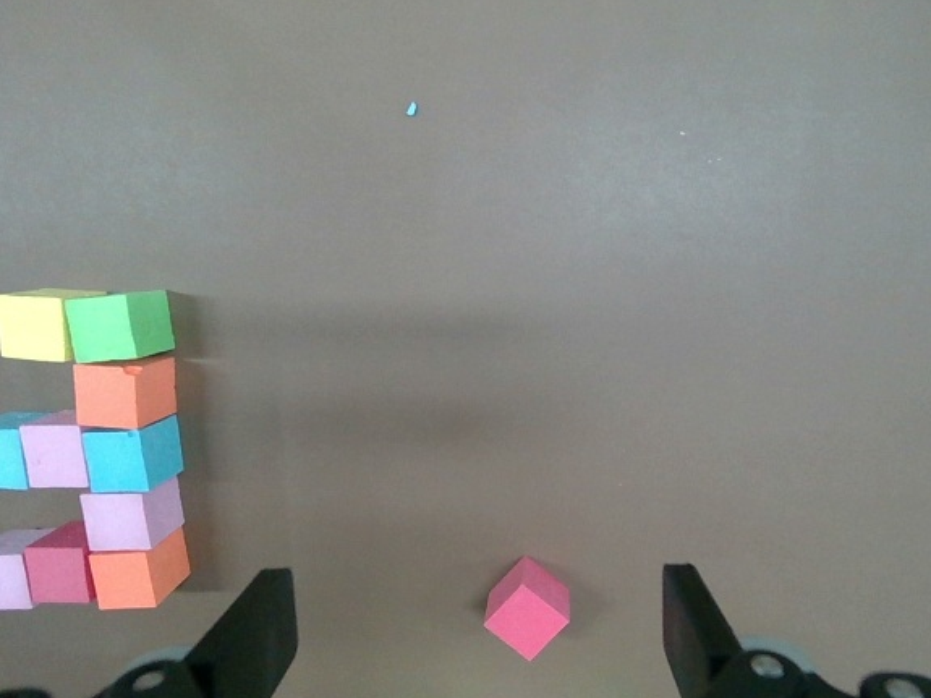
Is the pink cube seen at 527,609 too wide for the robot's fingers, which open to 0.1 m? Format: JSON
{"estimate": false}
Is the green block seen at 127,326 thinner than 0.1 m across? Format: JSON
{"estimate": true}
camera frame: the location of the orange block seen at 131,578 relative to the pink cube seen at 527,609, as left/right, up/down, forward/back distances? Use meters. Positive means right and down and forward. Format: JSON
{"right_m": -0.389, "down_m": -0.022, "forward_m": 0.015}
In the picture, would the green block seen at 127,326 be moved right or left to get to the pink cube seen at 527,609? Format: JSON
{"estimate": "right"}
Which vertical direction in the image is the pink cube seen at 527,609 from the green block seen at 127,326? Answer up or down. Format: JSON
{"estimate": "down"}
